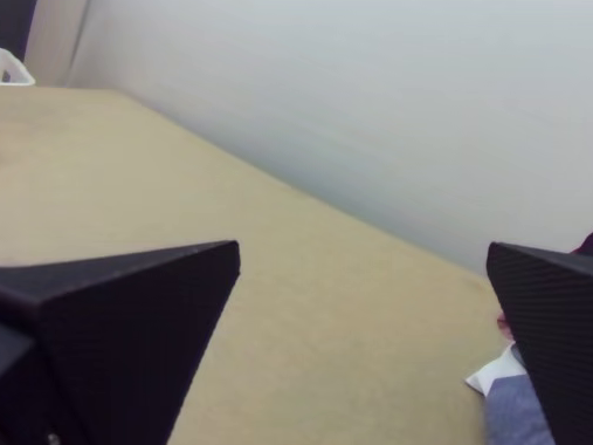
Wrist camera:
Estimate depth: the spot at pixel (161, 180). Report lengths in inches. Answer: Estimated at 20.8 in.
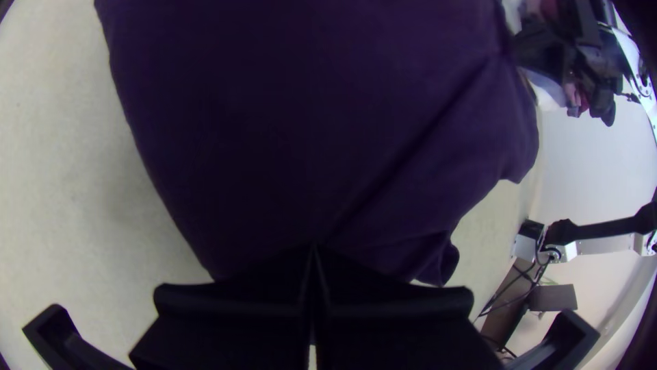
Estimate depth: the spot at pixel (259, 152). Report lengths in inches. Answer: Estimated at 4.0 in.
